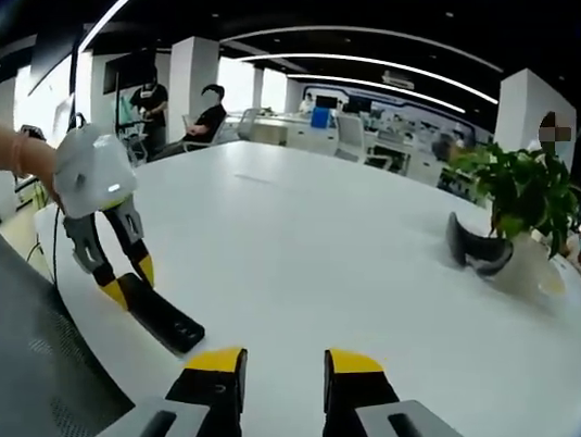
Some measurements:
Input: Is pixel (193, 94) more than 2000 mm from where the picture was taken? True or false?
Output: True.
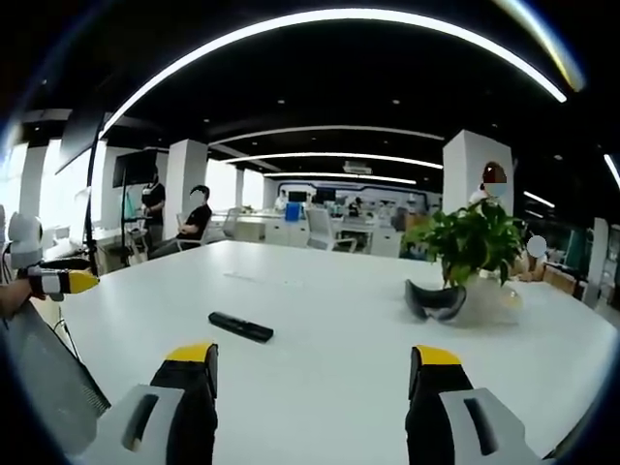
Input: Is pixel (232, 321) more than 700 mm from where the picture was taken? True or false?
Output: False.
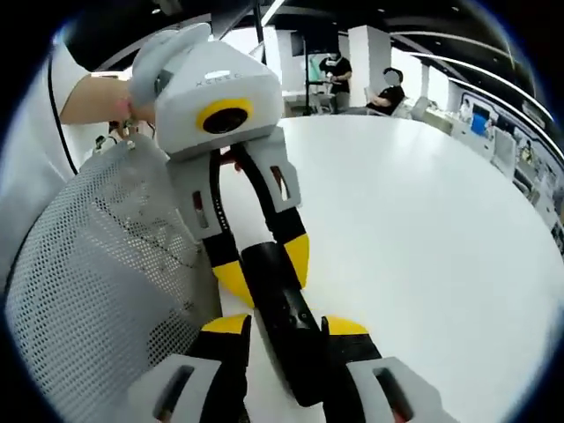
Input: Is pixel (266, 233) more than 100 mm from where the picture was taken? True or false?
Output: True.
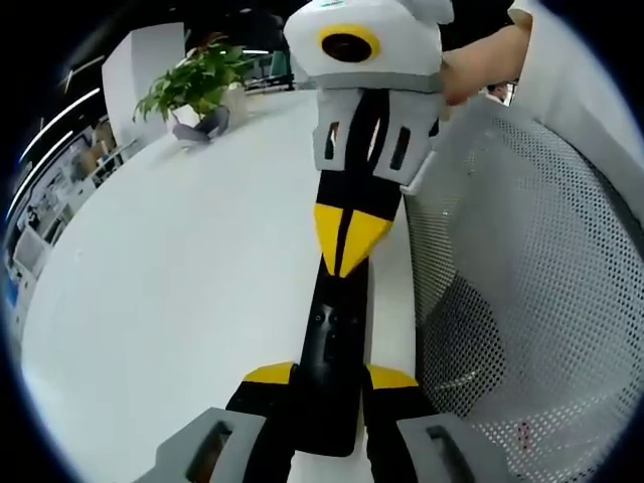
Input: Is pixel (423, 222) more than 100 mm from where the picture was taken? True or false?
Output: True.
